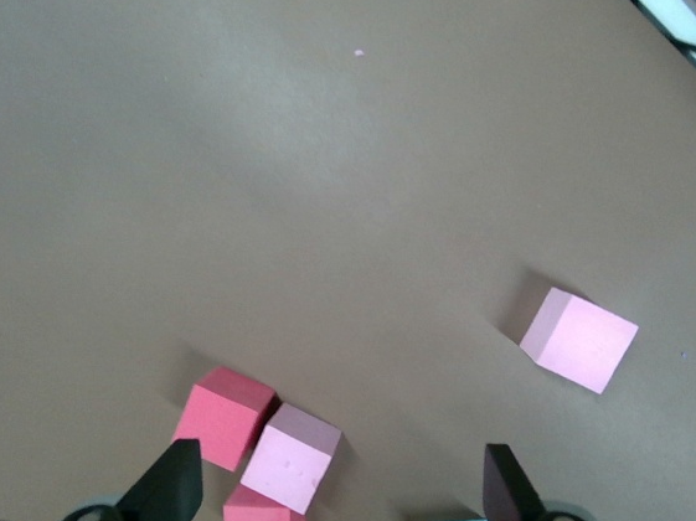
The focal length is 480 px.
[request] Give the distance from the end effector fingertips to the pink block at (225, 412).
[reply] Approx. 0.28 m.
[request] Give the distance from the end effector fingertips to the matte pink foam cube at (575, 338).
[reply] Approx. 0.28 m.
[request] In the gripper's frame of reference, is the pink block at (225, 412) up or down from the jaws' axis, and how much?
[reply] Down: 0.07 m.
